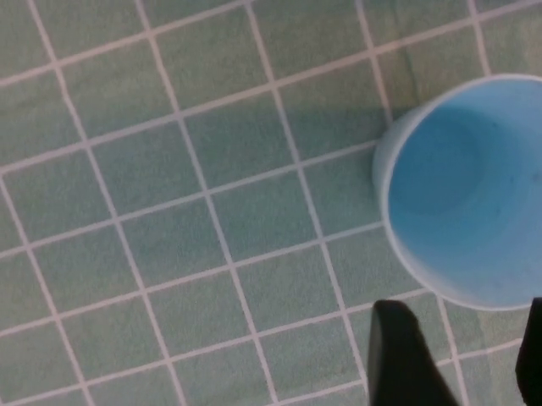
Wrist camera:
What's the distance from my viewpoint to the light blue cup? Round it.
25 cm
